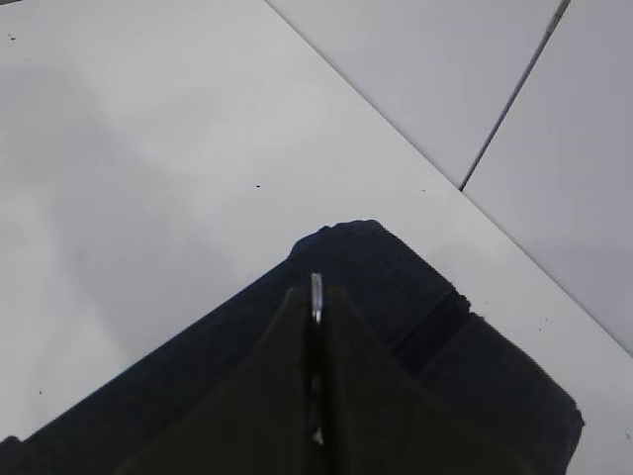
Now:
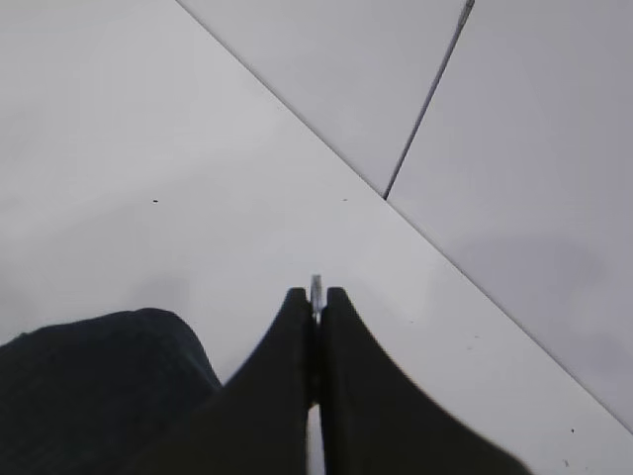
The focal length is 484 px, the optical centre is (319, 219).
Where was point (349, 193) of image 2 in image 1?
[427, 185]
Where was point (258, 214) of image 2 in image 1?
[345, 201]
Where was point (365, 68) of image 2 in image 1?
[450, 71]
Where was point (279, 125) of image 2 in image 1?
[361, 121]
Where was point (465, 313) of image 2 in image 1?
[536, 297]
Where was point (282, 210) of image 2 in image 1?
[366, 198]
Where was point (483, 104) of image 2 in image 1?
[565, 105]
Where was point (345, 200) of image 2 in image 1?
[423, 191]
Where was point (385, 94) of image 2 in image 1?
[468, 95]
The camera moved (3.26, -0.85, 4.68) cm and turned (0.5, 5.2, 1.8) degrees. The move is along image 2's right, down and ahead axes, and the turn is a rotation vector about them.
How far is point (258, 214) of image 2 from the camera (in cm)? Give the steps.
In image 1: (345, 201)
Lens distortion: small
Without the rotation = (345, 201) rotated by (-0.5, -5.2, -1.8) degrees = (301, 205)
Parallax in x = 301 - 258 = 43 px
Pixels from centre = 301 - 319 = -18 px
Depth = (focal length * move right - pixels from centre * move ahead) / parallax = (484 * 3.26 - (-18) * 4.68) / 43 = (1577.84 - (-84.24)) / 43 = 1662.08 / 43 = 38.7 cm
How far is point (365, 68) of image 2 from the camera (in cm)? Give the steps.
In image 1: (450, 71)
Lens distortion: small
Without the rotation = (450, 71) rotated by (-0.5, -5.2, -1.8) degrees = (399, 75)
Parallax in x = 399 - 365 = 34 px
Pixels from centre = 399 - 319 = 80 px
Depth = (focal length * move right - pixels from centre * move ahead) / parallax = (484 * 3.26 - 80 * 4.68) / 34 = (1577.84 - 374.4) / 34 = 1203.44 / 34 = 35.4 cm
